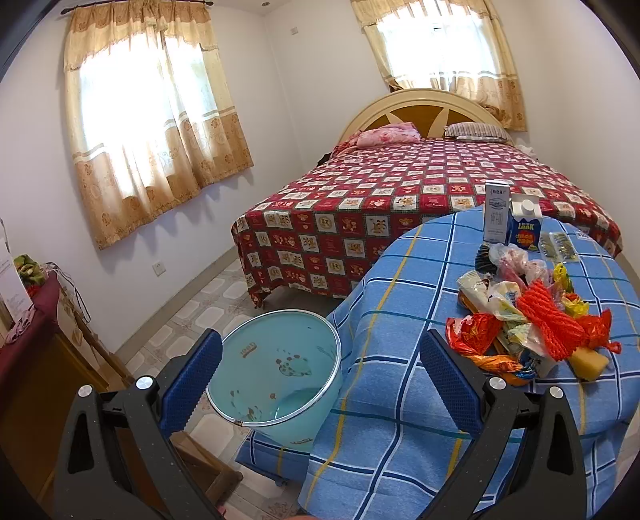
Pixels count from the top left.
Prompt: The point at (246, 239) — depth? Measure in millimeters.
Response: 1171 millimeters

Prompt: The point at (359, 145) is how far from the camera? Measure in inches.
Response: 82 inches

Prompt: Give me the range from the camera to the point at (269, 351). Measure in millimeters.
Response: 463 millimeters

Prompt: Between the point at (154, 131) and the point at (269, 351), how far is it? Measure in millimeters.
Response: 1692 millimeters

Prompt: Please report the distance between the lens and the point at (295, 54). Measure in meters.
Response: 2.18 meters

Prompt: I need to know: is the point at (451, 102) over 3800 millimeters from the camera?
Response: nope

